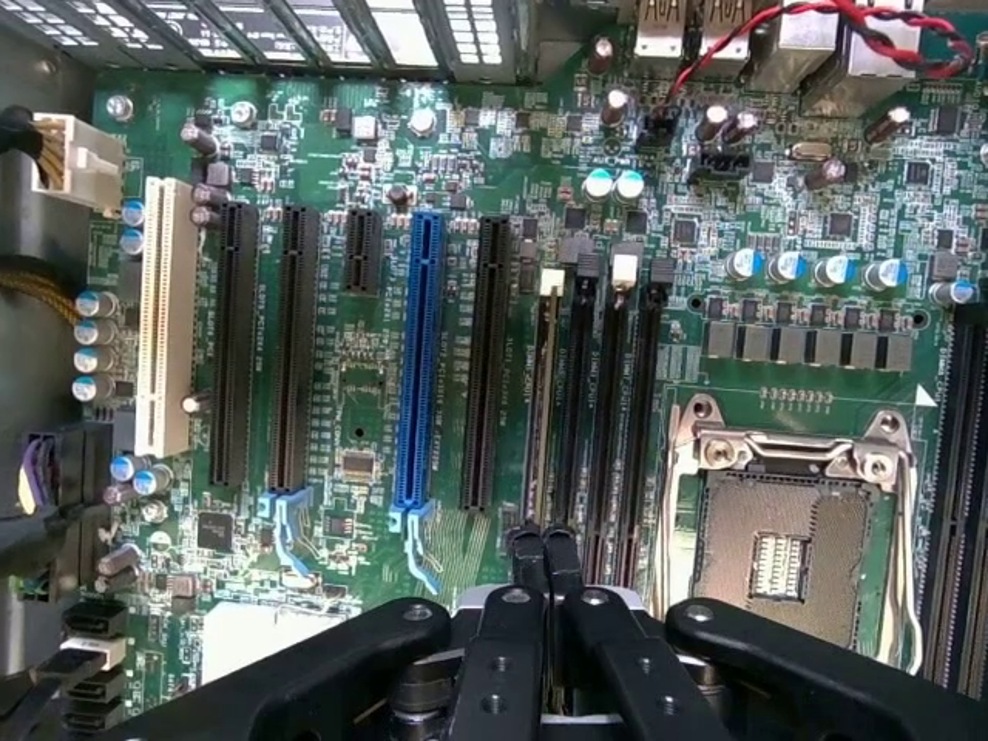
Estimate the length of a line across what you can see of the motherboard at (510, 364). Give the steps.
Physical size ≈ 27.3 cm
Edge pixels: (79, 388), (951, 340)
Size in the image = √((951 - 79)² + (388 - 340)²) = 873 px
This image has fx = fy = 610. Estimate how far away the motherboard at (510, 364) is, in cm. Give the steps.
Distance from the camera = focal length · physical size / size in the image = 610 · 27.3 / 873 = 19.1 cm
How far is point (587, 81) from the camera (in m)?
0.186
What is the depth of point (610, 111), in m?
0.177
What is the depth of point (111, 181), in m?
0.191
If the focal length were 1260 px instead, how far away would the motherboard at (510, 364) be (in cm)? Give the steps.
Distance from the camera = focal length · physical size / size in the image = 1260 · 27.3 / 873 = 39.4 cm
